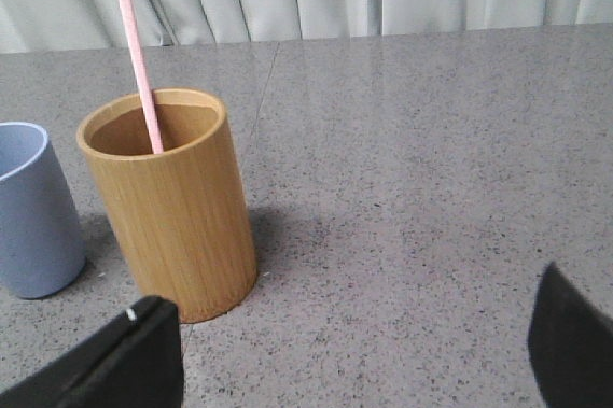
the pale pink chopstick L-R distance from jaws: 13.4 cm to the left
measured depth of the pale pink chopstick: 32.3 cm
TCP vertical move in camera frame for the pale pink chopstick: up
